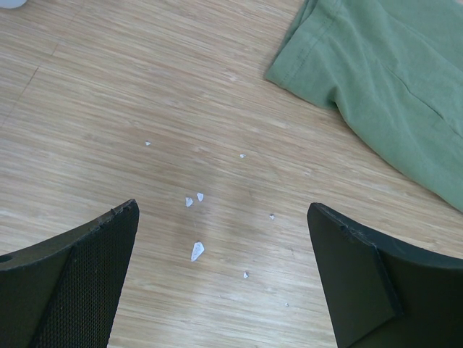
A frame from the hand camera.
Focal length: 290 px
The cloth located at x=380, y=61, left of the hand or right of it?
right
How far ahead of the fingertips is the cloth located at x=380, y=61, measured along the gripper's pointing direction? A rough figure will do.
about 20 cm
